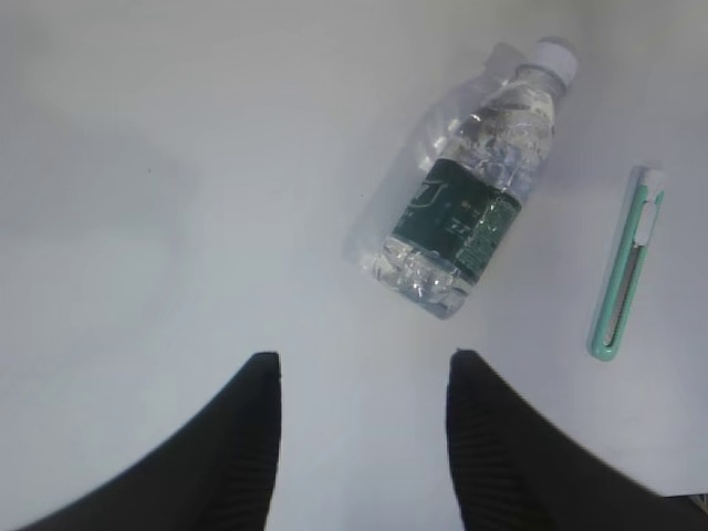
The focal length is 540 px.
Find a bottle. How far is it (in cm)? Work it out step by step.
Position in the image: (438, 249)
Endpoints: (408, 297), (566, 46)
Span in the image = sqrt((566 - 408)^2 + (297 - 46)^2) = 297 px
Real span: about 18.6 cm
Distance = focal length * real span / span in the image = 540 * 18.6 / 297 = 33.8 cm
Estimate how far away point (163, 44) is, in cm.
37.6
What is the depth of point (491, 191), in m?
0.311
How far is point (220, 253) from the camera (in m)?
0.369
